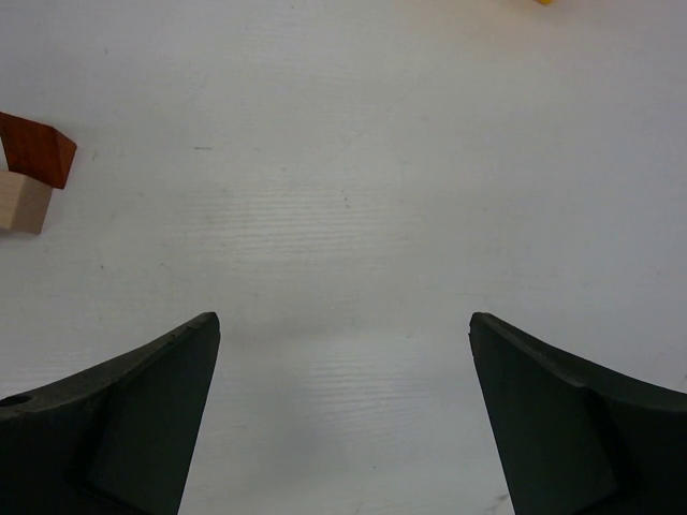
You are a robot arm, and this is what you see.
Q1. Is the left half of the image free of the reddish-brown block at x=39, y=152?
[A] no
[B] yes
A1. [A]

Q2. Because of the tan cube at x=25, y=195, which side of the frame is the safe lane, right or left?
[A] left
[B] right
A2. [B]

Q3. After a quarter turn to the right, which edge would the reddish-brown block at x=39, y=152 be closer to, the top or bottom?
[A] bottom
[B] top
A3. [B]

